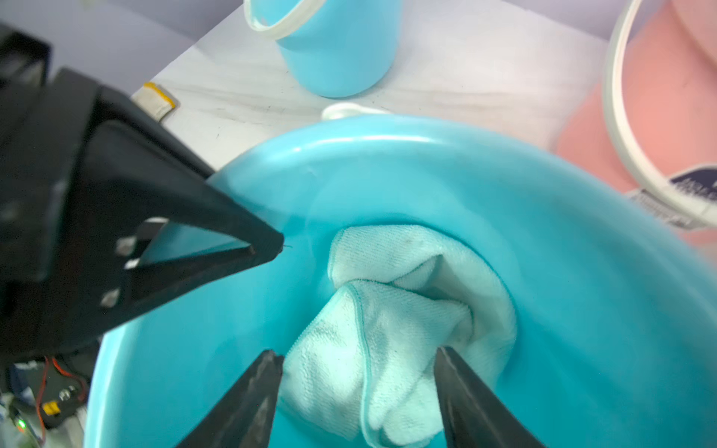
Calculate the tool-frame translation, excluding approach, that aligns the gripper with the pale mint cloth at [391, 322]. 2.7 cm to the right and 5.9 cm down
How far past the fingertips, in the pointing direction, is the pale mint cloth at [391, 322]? 7.3 cm
